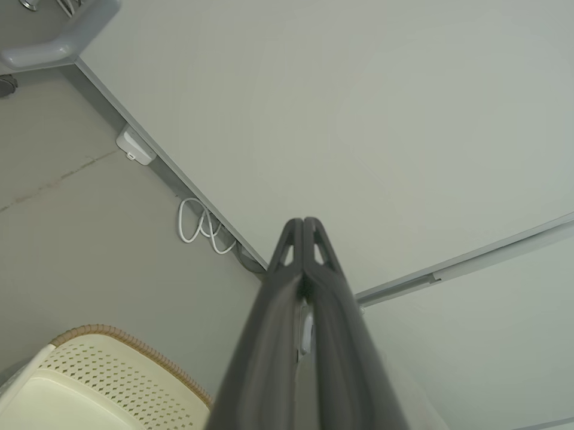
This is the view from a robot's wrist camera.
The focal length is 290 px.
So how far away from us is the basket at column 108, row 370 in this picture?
0.45m
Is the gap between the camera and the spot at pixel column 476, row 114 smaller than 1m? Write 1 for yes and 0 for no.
1
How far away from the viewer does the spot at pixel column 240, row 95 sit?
0.65m
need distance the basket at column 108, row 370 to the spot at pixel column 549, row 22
0.97m
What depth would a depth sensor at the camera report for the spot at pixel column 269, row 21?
0.56m
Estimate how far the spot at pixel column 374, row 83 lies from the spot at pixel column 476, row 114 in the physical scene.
0.24m
